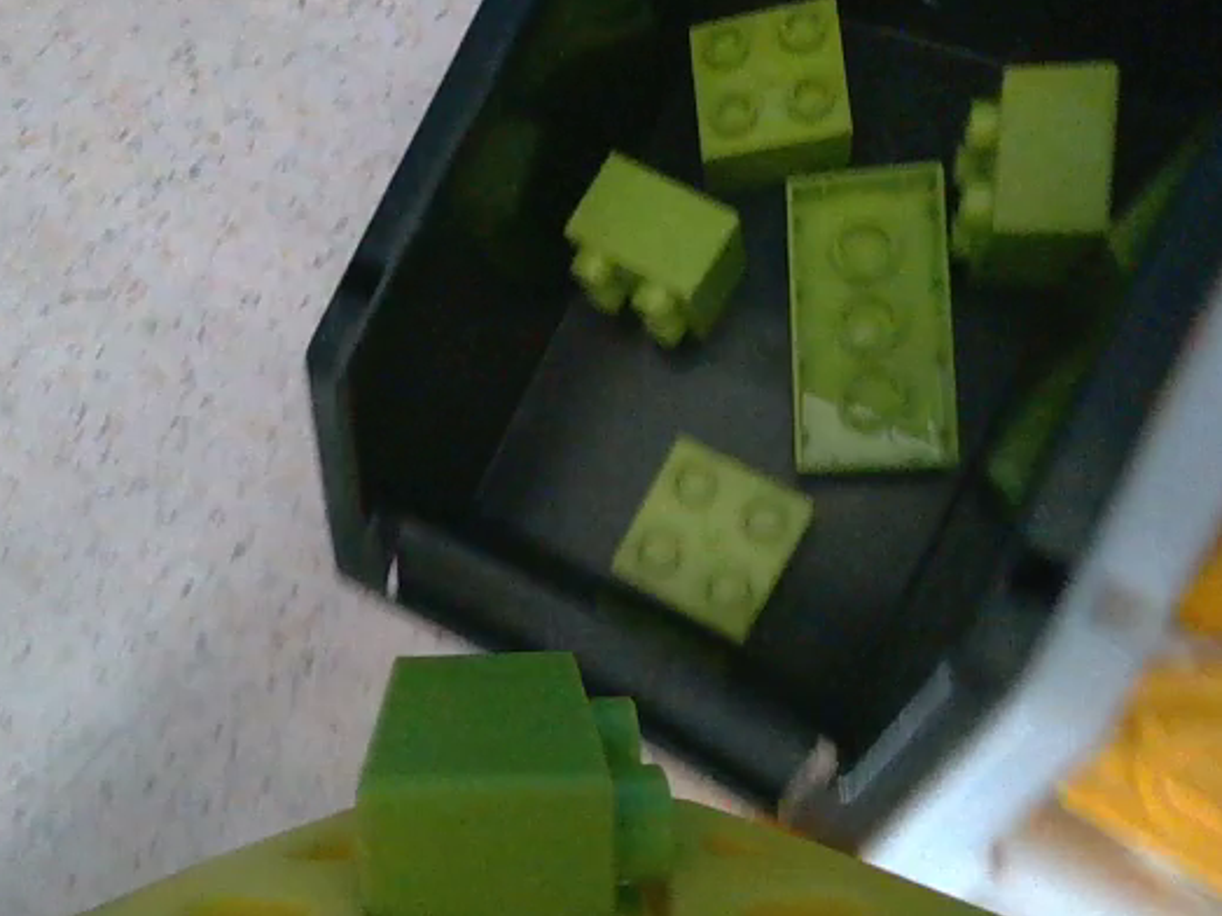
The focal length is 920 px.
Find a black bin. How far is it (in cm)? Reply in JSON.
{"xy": [498, 424], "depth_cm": 21.9}
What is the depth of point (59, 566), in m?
0.264
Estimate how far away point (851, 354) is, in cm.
19.5
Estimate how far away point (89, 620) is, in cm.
25.8
